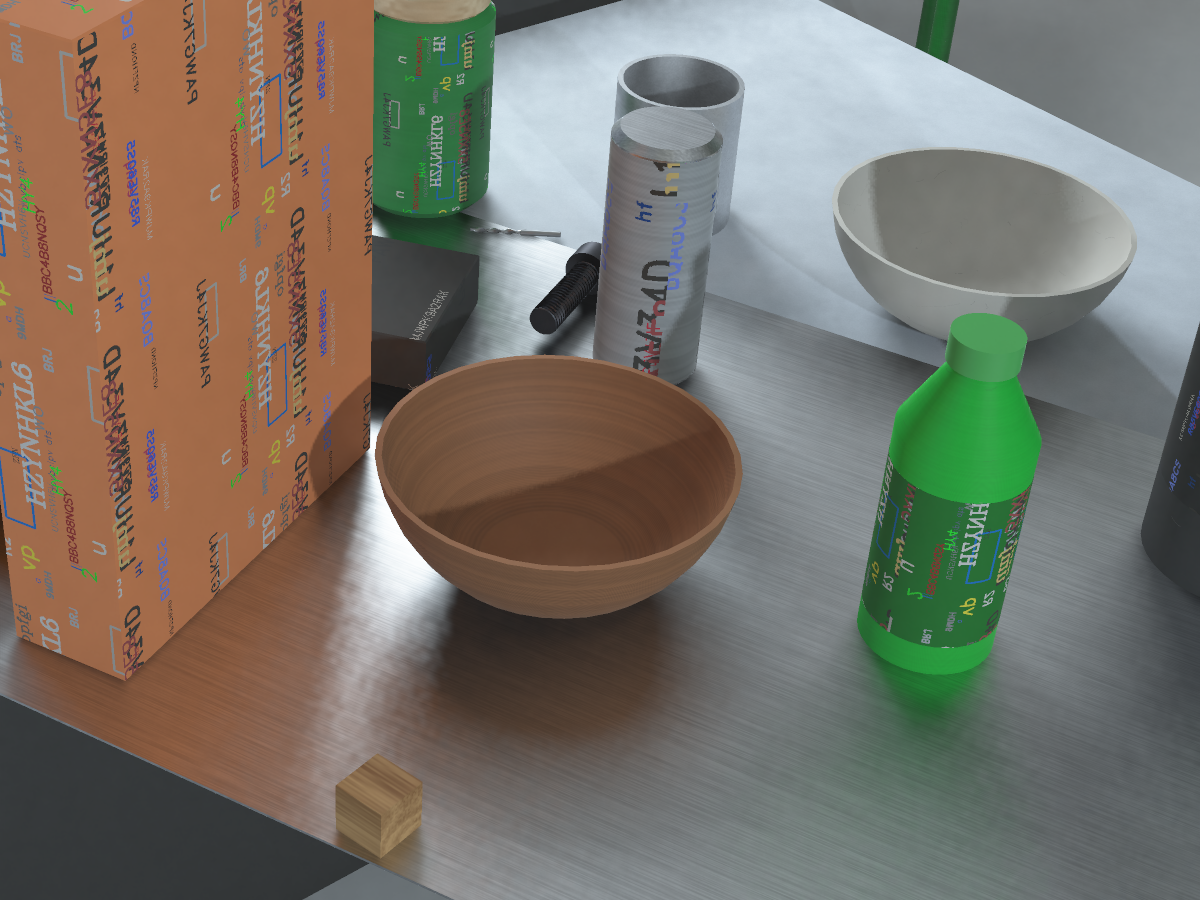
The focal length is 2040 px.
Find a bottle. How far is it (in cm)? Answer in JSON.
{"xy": [952, 504], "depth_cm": 81.1}
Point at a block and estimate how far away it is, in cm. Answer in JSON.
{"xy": [378, 805], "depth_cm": 74.6}
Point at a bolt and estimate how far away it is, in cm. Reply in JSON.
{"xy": [569, 289], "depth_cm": 105.9}
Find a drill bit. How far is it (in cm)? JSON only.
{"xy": [518, 232], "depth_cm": 113.8}
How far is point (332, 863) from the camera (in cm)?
179.7
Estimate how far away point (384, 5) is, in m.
1.08
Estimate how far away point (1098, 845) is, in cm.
78.7
